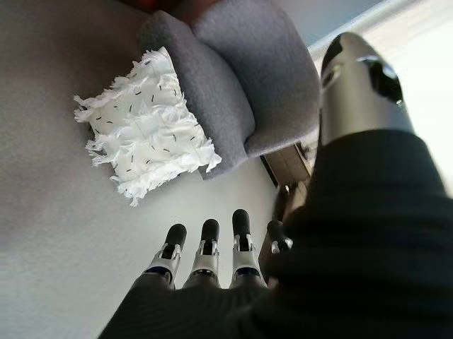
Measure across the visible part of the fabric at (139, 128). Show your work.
Real span ≈ 38.7 cm
Edges: (115, 78), (166, 181)
Apparent span = √((166 − 115)² + (181 − 78)²) = 115 px
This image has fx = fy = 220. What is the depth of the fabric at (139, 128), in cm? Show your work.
Distance from the camera = focal length × real span / apparent span = 220 × 38.7 / 115 = 74.0 cm
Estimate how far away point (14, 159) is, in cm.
60.0
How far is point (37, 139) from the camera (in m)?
0.662
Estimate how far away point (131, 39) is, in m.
1.207
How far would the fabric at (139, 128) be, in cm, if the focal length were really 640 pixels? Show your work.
Distance from the camera = focal length × real span / apparent span = 640 × 38.7 / 115 = 215.4 cm
